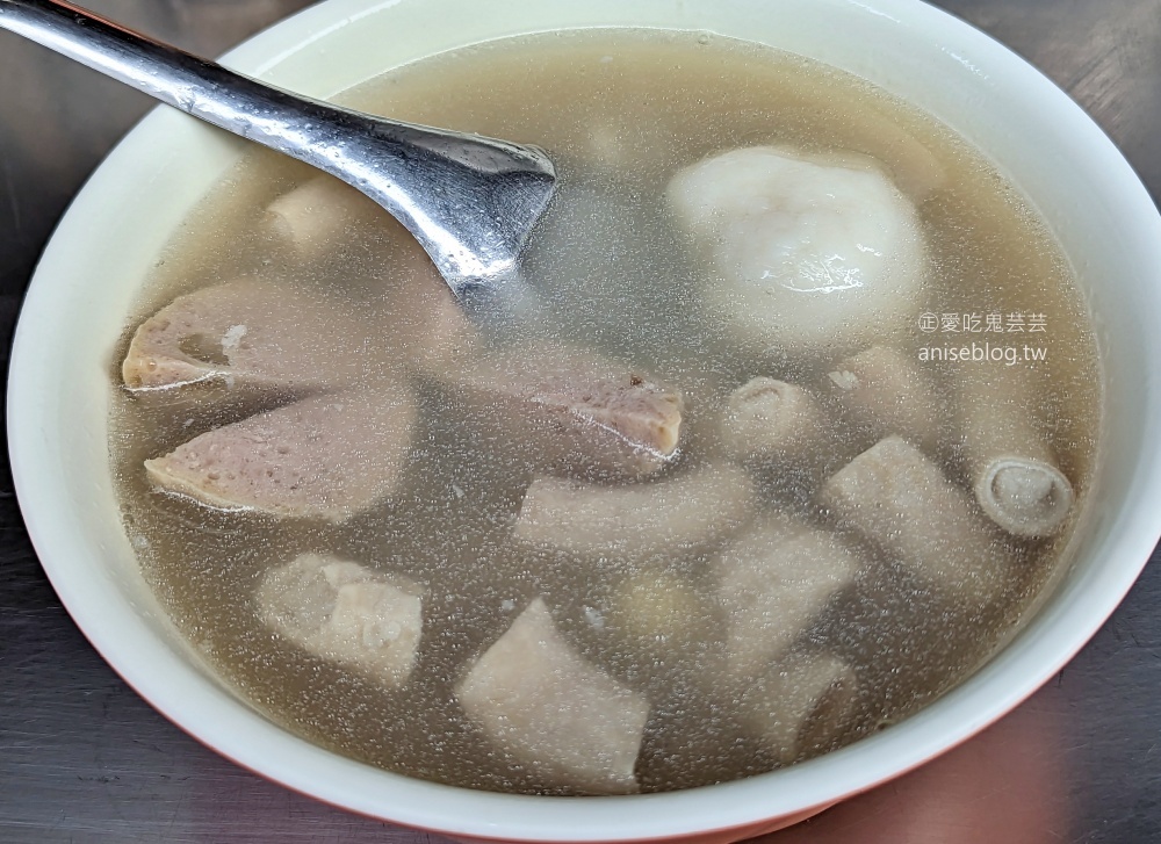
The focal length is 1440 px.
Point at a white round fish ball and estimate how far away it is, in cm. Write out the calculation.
Pixel: (802, 246)
Endpoints: (668, 188), (921, 297)
Size in the image = √((921 − 668)² + (297 − 188)²) = 275 px
Physical size ≈ 4.0 cm
Distance = focal length × physical size / size in the image = 1440 × 4.0 / 275 = 20.9 cm
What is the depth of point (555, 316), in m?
0.210
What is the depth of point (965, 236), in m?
0.215
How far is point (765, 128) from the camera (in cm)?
23.1
